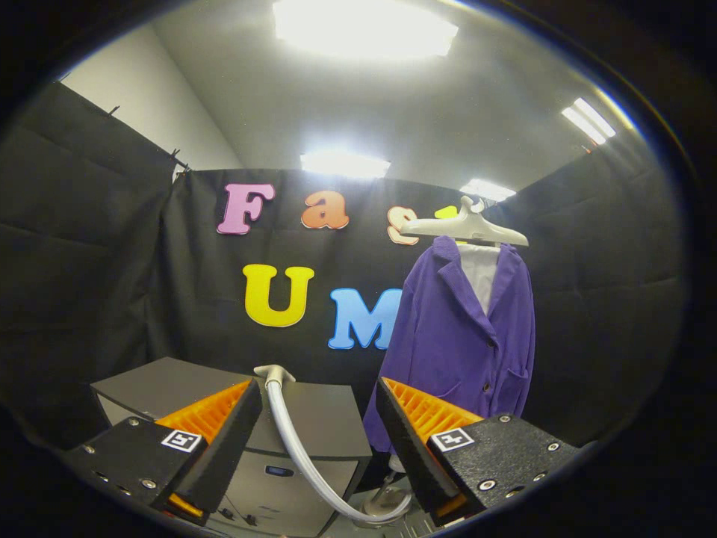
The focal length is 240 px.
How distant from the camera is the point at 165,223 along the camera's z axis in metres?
0.83

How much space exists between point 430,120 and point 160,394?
2911 mm

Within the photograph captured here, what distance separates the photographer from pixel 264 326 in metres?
0.91

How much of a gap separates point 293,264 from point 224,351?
0.52 m

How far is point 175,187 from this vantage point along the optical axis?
0.90 meters

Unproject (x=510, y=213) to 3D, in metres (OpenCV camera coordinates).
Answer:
(0.854, -0.353, 1.136)

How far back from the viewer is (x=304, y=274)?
102.7 centimetres

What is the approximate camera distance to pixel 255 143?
230.6 cm

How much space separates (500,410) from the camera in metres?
0.43

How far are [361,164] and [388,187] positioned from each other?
6.773ft

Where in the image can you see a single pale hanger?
(467,224)

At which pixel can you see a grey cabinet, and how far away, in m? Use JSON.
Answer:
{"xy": [319, 418], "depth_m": 0.354}

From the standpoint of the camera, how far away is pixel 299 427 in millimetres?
315

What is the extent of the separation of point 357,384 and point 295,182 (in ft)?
3.69

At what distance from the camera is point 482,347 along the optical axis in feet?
1.54

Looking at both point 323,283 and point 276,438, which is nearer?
point 276,438

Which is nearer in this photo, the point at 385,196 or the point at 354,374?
the point at 354,374

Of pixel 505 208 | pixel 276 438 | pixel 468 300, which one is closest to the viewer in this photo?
pixel 276 438

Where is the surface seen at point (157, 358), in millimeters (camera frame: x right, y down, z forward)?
(-787, 411, 667)
